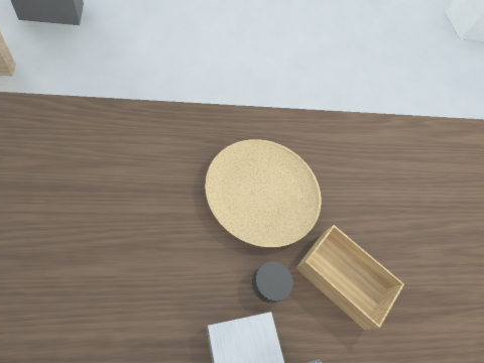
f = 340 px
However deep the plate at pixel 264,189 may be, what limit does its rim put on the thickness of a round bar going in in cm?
16.3 centimeters
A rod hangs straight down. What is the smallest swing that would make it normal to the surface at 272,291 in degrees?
0 degrees
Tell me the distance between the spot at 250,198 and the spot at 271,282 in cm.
12.3 centimeters
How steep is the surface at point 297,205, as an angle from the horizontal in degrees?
3 degrees
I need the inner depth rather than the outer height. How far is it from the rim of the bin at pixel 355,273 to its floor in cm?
3.2 centimeters
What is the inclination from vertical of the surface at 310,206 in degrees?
66 degrees
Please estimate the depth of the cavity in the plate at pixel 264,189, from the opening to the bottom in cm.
1.1 centimeters
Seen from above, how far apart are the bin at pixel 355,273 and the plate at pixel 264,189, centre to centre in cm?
15.8 centimeters
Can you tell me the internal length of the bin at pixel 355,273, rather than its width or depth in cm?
10.7 centimeters
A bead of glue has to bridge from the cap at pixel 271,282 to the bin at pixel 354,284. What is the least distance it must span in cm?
1.9 centimeters
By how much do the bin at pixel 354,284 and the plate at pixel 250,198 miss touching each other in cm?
1.7 centimeters
